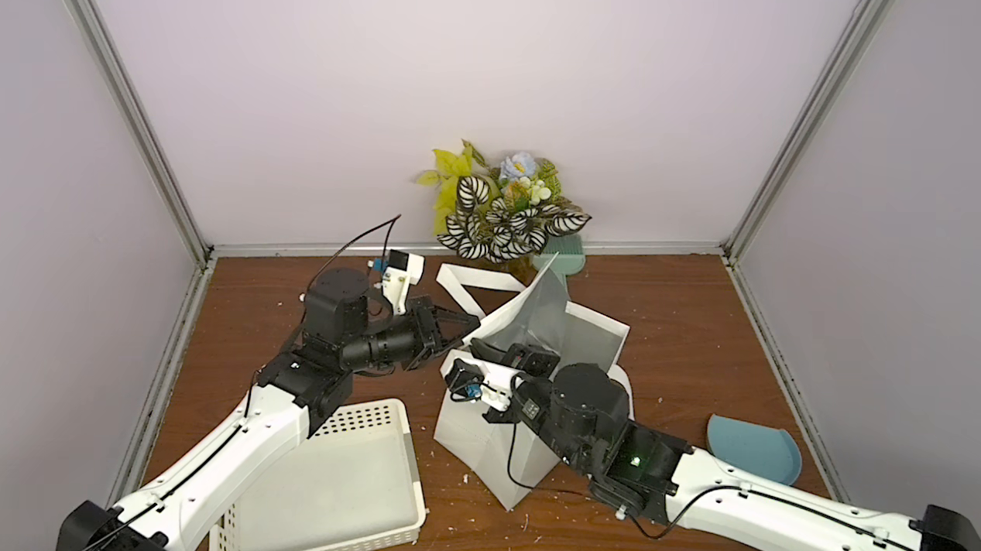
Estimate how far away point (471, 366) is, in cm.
60.6
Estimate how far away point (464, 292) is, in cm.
77.0
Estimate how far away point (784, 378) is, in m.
1.077
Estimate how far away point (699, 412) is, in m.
0.985
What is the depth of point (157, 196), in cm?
111.4
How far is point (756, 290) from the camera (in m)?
1.210
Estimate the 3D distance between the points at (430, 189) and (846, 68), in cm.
71.4
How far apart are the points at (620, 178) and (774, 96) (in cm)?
28.7
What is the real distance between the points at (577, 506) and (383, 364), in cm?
43.5
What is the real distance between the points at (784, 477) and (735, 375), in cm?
19.3
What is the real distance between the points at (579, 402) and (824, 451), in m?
0.731
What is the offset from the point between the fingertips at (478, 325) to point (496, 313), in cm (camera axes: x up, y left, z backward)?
1.5, -2.5, -2.1
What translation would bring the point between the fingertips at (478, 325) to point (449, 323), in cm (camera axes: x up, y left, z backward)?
0.3, 3.8, 0.6
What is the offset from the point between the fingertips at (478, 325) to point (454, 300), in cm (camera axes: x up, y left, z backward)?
3.2, 3.0, -3.0
